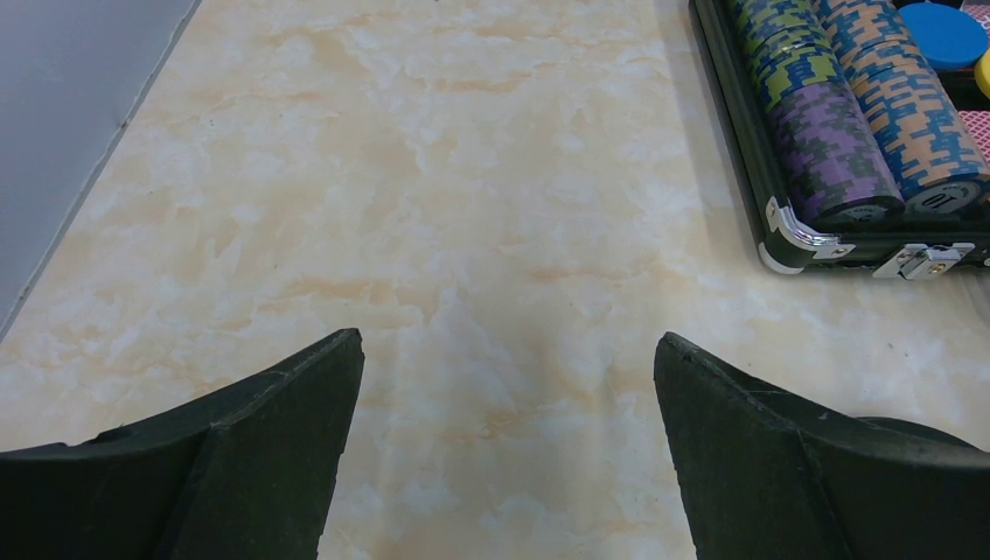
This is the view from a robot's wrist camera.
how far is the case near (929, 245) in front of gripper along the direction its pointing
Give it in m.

0.060 m.

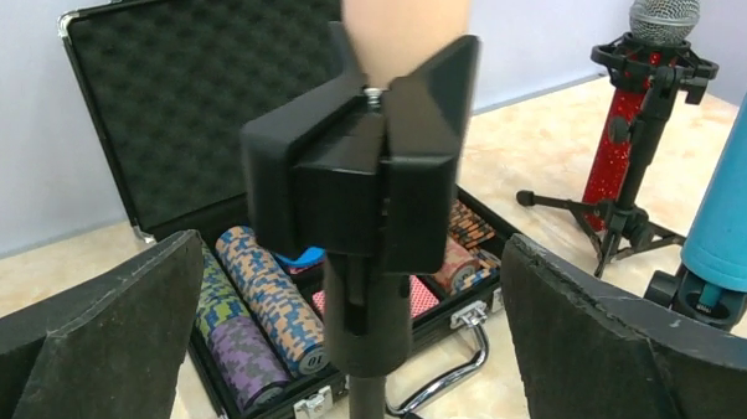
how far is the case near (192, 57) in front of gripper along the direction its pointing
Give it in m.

0.323 m.

